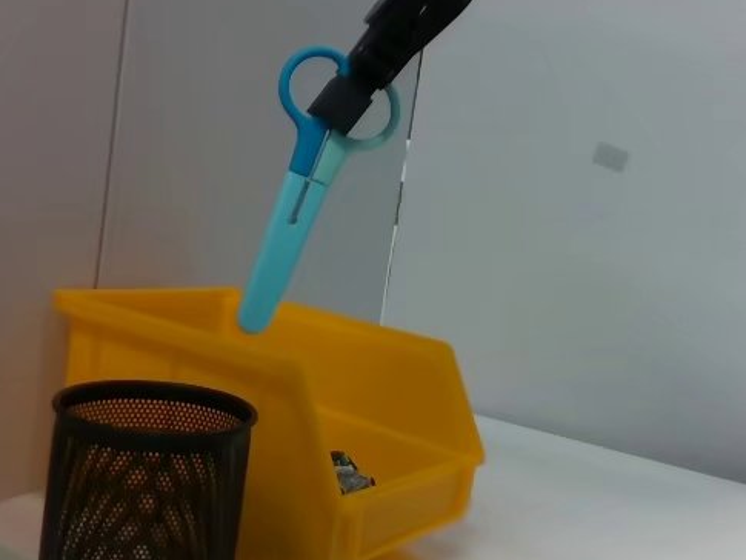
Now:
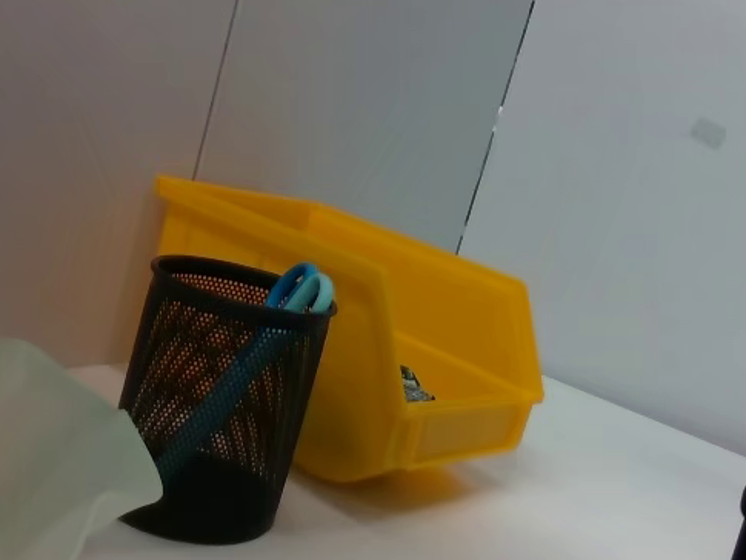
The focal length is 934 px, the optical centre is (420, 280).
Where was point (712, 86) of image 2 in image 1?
[607, 112]
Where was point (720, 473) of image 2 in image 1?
[670, 494]
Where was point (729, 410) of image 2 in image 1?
[670, 426]
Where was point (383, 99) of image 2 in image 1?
[284, 170]
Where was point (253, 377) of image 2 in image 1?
[176, 507]
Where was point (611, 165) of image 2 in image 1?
[521, 200]
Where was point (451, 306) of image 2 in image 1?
[379, 378]
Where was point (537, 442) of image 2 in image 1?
[486, 495]
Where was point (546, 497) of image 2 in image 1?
[502, 557]
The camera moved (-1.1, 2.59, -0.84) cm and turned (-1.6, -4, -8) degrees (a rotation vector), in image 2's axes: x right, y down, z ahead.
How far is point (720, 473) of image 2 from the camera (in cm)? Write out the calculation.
In image 1: (670, 494)
Lens distortion: small
Corrected for the turn = (670, 494) rotated by (1.6, 4, 8) degrees = (708, 508)
Parallax in y = 508 - 473 = 35 px
Pixels from centre = 508 - 280 = 228 px
Depth = (focal length * move down - pixels from centre * move ahead) / parallax = (934 * 2.59 - 228 * (-0.84)) / 35 = (2419.06 - (-191.52)) / 35 = 2610.58 / 35 = 74.6 cm
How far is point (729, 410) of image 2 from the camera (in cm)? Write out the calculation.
In image 1: (670, 426)
Lens distortion: small
Corrected for the turn = (670, 426) rotated by (1.6, 4, 8) degrees = (718, 441)
Parallax in y = 441 - 410 = 31 px
Pixels from centre = 441 - 280 = 161 px
Depth = (focal length * move down - pixels from centre * move ahead) / parallax = (934 * 2.59 - 161 * (-0.84)) / 31 = (2419.06 - (-135.24)) / 31 = 2554.3 / 31 = 82.4 cm
